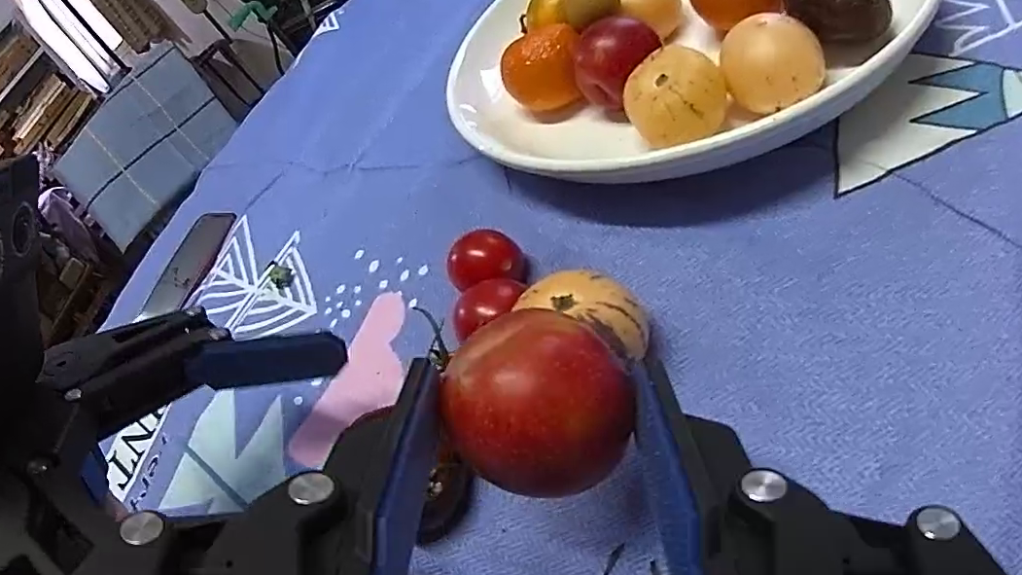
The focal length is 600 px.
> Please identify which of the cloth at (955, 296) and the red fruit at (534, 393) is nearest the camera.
The red fruit.
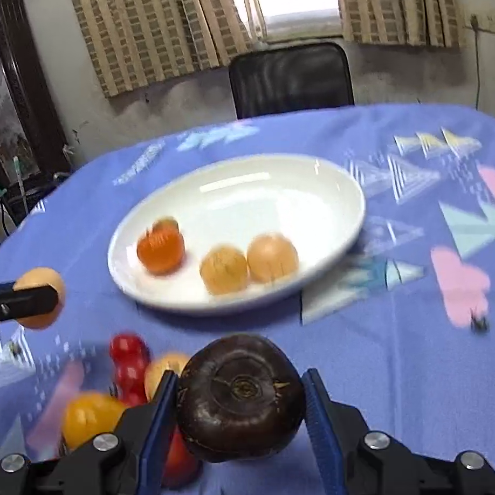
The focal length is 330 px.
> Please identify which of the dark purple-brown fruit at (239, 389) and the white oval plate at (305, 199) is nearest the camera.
The dark purple-brown fruit.
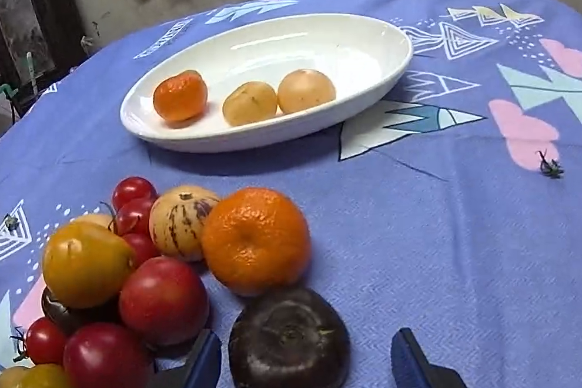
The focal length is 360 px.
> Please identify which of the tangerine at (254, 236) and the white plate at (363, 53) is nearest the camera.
The tangerine.
